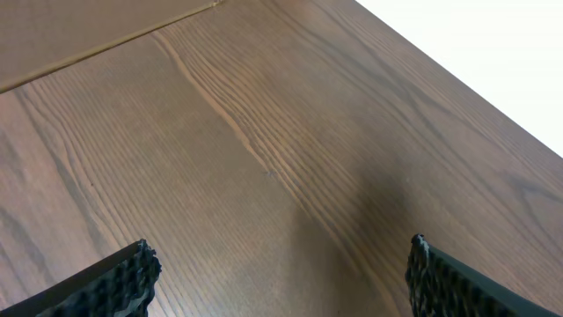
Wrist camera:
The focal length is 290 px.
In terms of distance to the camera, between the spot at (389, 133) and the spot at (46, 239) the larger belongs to the spot at (389, 133).
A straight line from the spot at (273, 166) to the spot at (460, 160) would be 26.1 cm long.
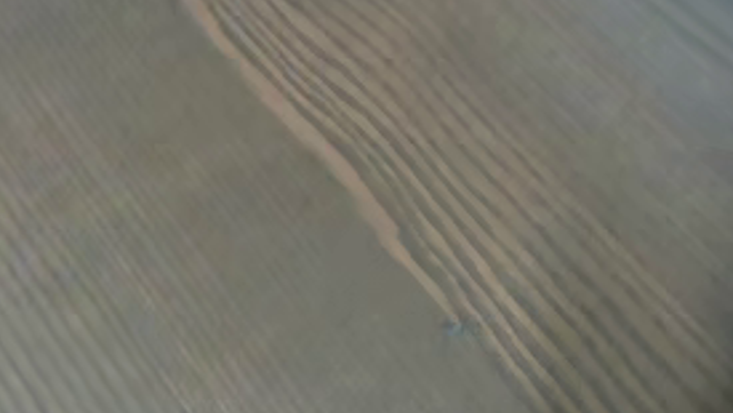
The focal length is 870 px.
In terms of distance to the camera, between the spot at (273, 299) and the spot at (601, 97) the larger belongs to the spot at (601, 97).
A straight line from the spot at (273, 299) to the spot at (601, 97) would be 18.0 cm long.
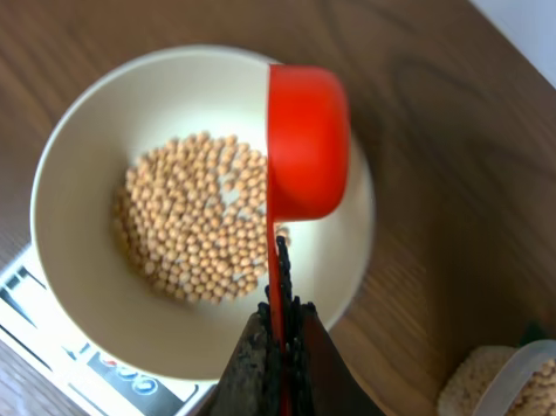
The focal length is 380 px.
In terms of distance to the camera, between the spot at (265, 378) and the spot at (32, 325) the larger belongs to the spot at (32, 325).
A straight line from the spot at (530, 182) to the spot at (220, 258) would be 29.6 cm long.
